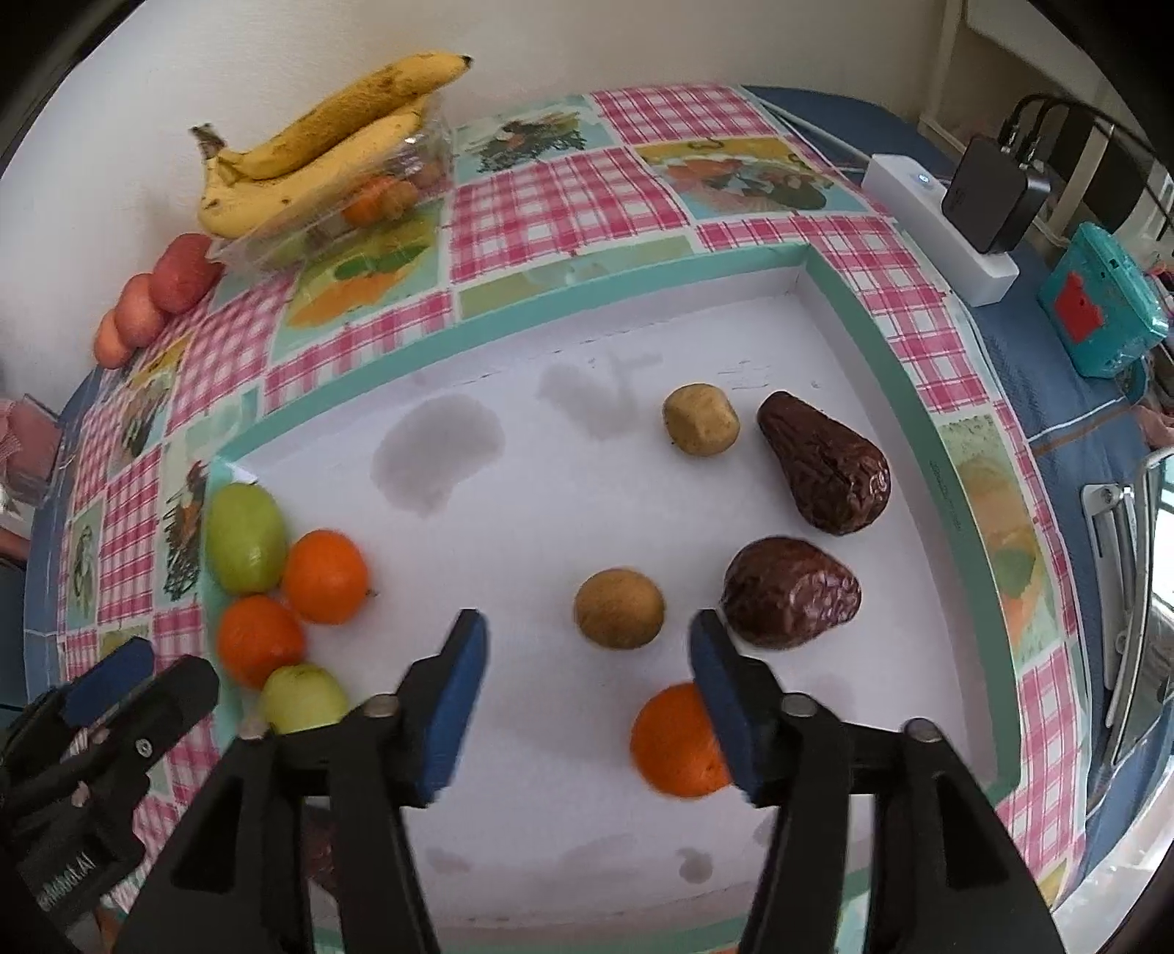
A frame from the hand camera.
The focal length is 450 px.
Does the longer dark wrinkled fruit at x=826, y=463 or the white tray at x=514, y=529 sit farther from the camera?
The white tray
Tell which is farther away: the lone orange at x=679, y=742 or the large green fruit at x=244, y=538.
The large green fruit
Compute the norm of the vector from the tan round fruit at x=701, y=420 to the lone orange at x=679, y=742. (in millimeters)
~97 mm
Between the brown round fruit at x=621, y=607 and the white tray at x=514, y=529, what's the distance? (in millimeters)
~53 mm
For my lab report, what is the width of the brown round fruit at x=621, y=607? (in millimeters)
~28 mm
